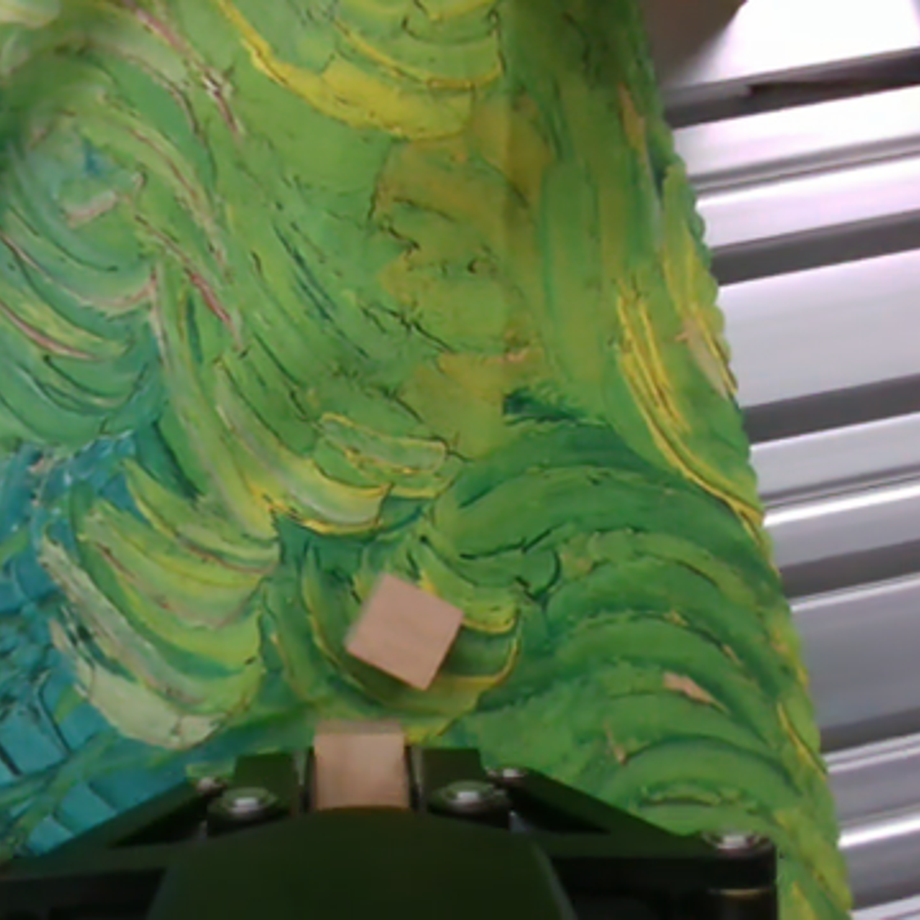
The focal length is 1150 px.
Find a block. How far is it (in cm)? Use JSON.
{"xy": [407, 627], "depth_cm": 25.7}
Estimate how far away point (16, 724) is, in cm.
26.9
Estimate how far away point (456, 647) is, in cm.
27.7
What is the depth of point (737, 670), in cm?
28.2
